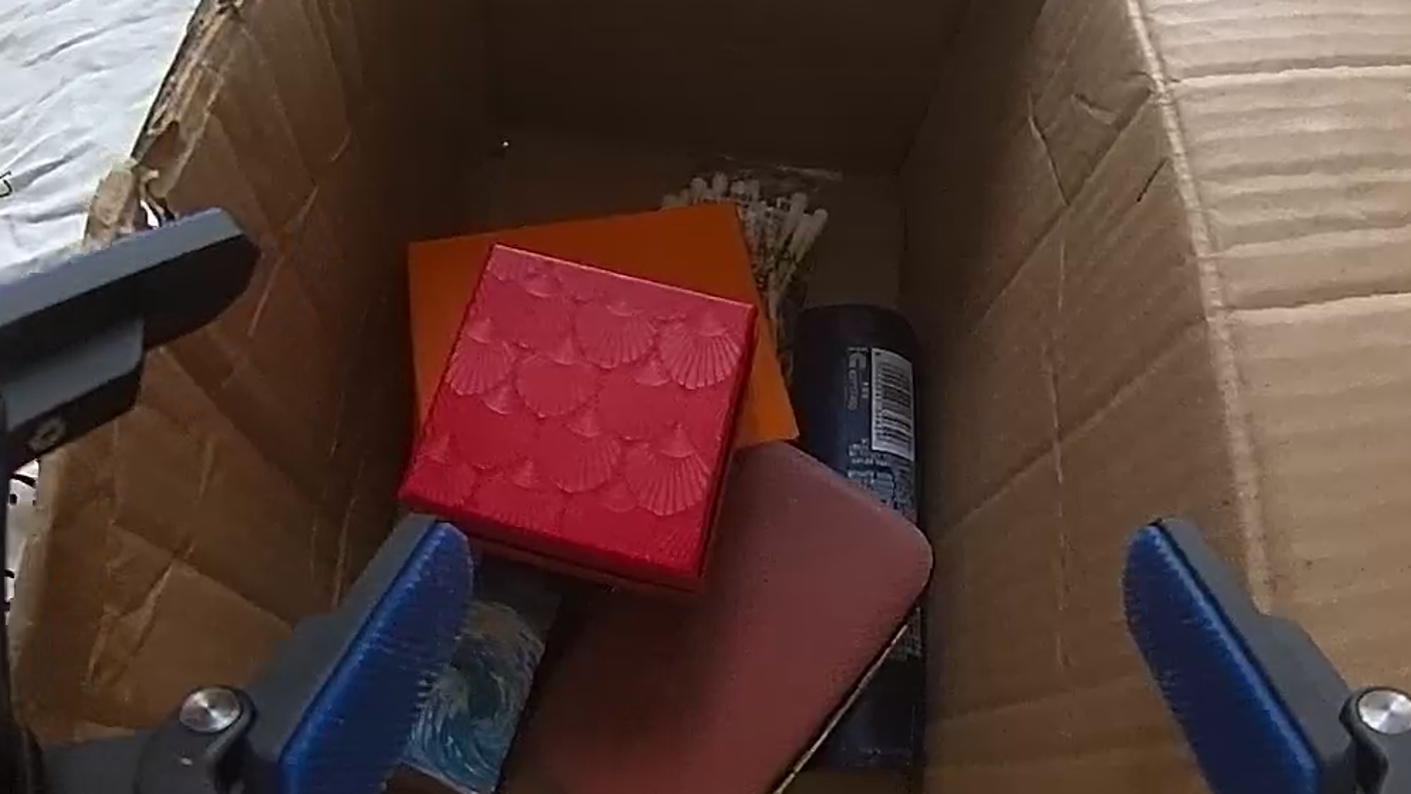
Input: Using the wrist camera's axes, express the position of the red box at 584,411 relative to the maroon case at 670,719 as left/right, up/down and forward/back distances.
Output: left: 17 mm, then up: 73 mm, then forward: 0 mm
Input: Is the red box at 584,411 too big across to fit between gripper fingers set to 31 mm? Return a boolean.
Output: true
